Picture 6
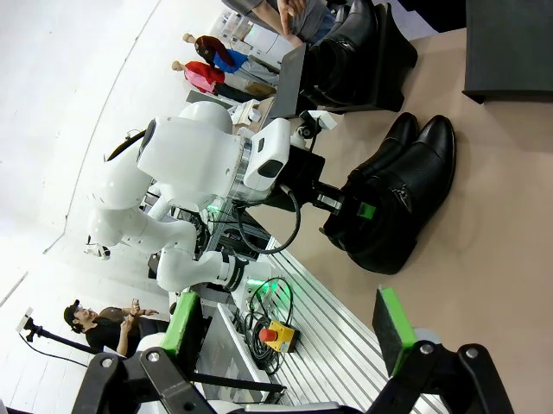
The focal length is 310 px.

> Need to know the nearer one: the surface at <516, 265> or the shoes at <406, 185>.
The surface at <516, 265> is nearer the lens.
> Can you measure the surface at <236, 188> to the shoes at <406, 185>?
Straight line: 23.6 cm.
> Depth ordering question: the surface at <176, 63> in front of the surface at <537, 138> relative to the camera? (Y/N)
N.
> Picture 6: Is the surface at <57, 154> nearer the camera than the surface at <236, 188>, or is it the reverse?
Pretty sure it's the surface at <236, 188>.
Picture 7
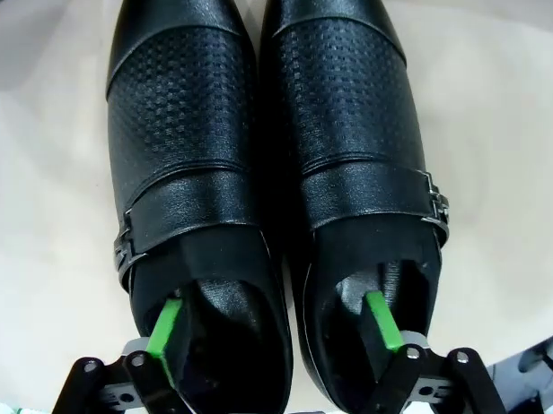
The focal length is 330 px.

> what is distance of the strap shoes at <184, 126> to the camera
Looks like 12.4 cm.
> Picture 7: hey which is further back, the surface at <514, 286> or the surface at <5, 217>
The surface at <514, 286> is farther.
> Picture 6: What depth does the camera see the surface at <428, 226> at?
The surface at <428, 226> sits about 43.9 cm away.
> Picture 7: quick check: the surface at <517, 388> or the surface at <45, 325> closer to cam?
It looks like the surface at <45, 325> is nearer.
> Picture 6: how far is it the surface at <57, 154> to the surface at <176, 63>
That's roughly 201.2 cm.
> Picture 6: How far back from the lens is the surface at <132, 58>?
Estimated at 332.9 cm.
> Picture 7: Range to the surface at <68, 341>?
The surface at <68, 341> sits about 22.0 cm away.
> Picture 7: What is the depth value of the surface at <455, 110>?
Around 19.9 cm.
